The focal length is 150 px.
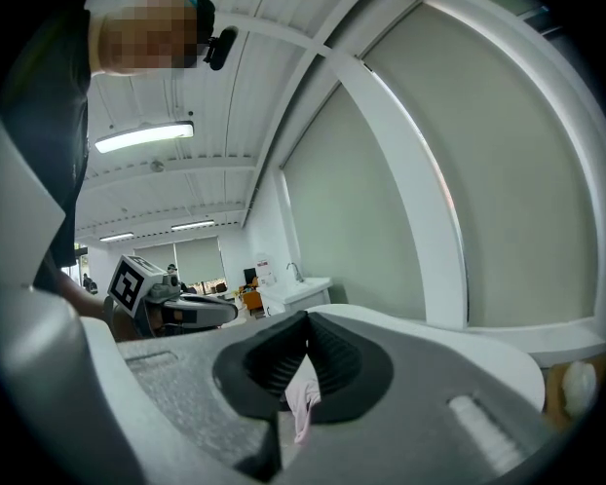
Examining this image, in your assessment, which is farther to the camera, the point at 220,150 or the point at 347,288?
the point at 220,150

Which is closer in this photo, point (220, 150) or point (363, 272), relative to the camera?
point (363, 272)

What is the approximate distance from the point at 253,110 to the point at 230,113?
0.993 ft

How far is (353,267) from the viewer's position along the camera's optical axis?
4.355ft

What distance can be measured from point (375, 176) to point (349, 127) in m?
0.555

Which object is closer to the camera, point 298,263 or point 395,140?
point 395,140

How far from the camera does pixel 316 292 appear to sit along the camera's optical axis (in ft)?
4.306

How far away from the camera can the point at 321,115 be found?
52.79 inches

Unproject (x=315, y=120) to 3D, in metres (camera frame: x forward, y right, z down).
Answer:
(1.433, 0.140, -1.439)

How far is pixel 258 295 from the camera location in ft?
10.950

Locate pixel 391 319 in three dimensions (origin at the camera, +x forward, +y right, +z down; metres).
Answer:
(0.814, 0.571, 0.507)

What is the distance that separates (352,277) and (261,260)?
2094 mm

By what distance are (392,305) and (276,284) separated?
1.535 metres

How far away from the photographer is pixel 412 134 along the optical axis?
567mm

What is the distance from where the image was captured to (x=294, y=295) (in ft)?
3.902

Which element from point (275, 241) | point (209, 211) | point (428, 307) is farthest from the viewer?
point (209, 211)

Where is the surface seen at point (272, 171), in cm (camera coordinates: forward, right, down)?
(227.2, -50.9, -116.8)

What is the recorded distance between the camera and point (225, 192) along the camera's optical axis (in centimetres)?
330.9

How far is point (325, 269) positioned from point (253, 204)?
9.722 feet

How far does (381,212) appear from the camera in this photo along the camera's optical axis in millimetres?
1008

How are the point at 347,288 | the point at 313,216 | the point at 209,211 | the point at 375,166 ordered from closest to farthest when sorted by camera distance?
the point at 375,166, the point at 347,288, the point at 313,216, the point at 209,211

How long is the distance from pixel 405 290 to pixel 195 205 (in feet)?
15.279

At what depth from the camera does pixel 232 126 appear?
5.253ft
